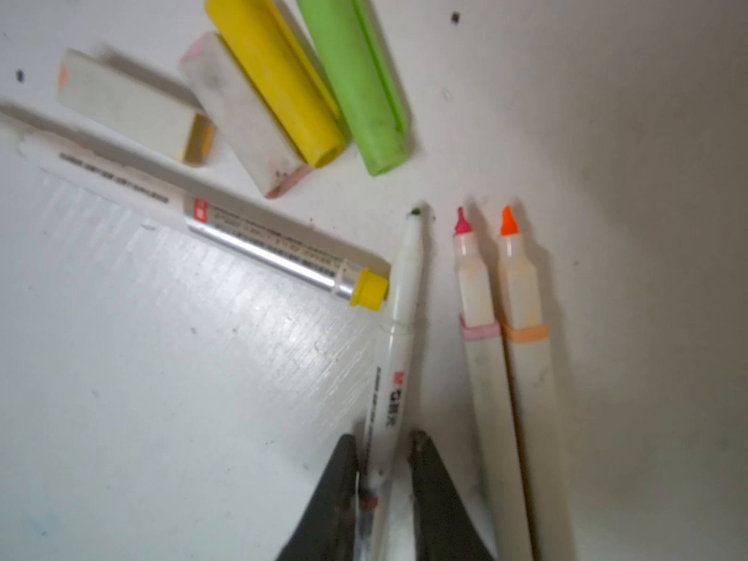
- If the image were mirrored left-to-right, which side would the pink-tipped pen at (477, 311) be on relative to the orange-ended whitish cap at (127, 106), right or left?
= left
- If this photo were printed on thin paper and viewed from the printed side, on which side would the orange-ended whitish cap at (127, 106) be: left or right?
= left
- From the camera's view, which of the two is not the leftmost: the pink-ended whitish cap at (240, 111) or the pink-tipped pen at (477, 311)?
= the pink-tipped pen
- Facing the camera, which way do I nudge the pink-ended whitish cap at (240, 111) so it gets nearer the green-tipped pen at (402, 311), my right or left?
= left
